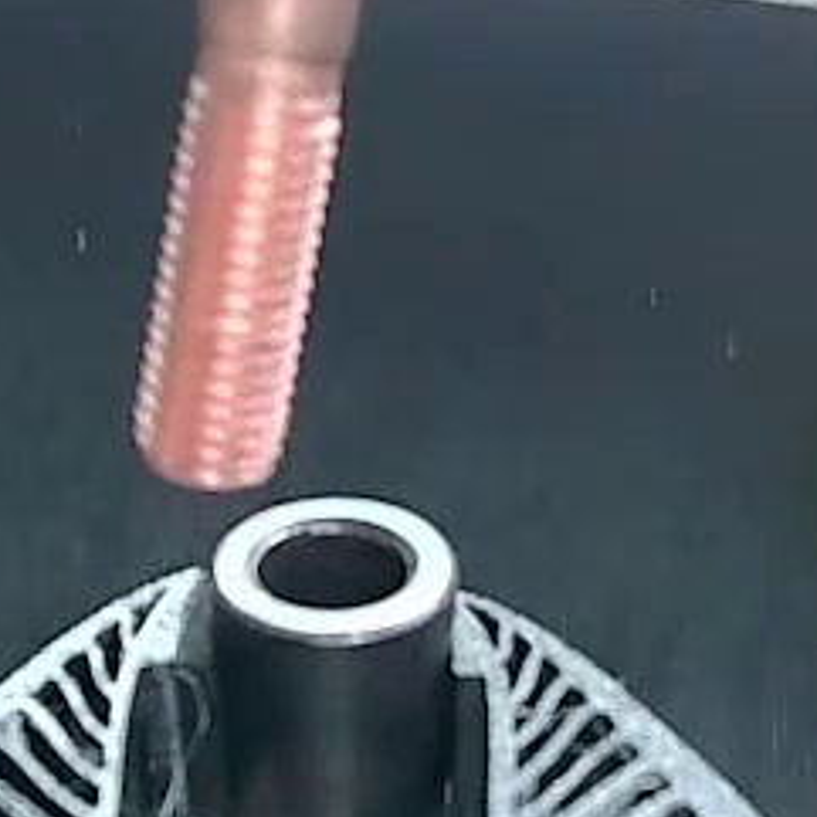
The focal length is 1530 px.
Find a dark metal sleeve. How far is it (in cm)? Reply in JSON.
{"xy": [330, 584], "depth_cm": 13.1}
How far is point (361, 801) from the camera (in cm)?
12.1
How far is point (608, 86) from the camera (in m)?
0.445
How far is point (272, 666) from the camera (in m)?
0.116
